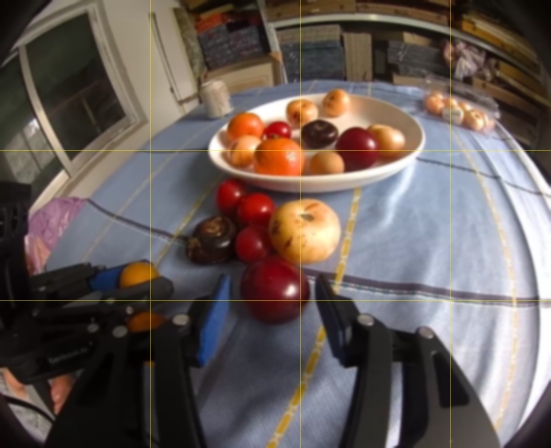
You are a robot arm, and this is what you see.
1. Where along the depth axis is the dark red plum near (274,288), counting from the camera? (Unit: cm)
10.4 cm
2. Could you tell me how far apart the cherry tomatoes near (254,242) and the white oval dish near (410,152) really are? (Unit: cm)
15.9 cm
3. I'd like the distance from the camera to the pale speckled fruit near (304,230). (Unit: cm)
12.1 cm
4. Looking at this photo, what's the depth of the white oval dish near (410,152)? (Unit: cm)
15.5 cm
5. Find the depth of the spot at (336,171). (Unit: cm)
16.6 cm
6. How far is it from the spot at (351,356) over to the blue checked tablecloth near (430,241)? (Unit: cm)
12.1 cm
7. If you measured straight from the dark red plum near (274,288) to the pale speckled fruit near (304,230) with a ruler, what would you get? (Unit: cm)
3.8 cm
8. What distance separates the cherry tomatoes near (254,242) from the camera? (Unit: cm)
14.1 cm
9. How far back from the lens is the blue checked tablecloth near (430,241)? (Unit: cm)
12.9 cm
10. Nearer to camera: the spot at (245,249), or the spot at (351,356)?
the spot at (351,356)
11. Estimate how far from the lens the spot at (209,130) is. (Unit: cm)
38.5 cm
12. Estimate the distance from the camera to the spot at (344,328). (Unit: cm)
7.0 cm
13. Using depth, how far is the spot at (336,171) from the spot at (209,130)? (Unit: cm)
32.1 cm
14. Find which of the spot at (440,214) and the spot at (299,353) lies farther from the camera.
the spot at (440,214)
